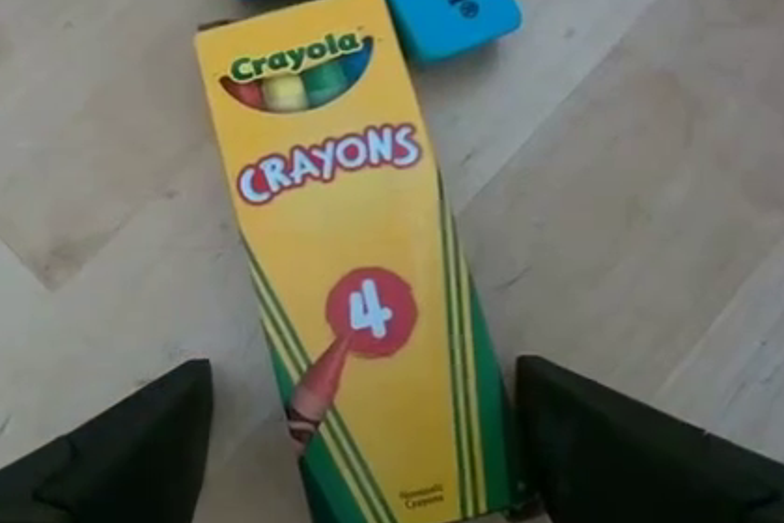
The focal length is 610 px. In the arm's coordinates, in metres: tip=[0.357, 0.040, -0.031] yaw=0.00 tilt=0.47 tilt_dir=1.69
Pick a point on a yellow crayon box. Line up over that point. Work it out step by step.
Yellow crayon box: at (355, 286)
Going straight down, the gripper lands at: (359, 378)
Error right in the image ≈ -0.001 m
Error up in the image ≈ 0.015 m
Image right, in the arm's axes = (cos(yaw), sin(yaw)) = (cos(0.00), sin(0.00)) = (1.000, 0.000)
Image up, in the arm's axes = (-sin(yaw), cos(yaw)) = (0.000, 1.000)
Move = error right × image right + error up × image up = -0.001 × (1.000, 0.000) + 0.015 × (0.000, 1.000) = (-0.001, 0.015) m
Target = tip + move = (0.357, 0.040) + (-0.001, 0.015) = (0.356, 0.055) m
Length of the move = √((-0.001)² + 0.015²) = 0.015 m
Lined up before the move (within 0.02 m)? 0.015 < 0.02, so yes
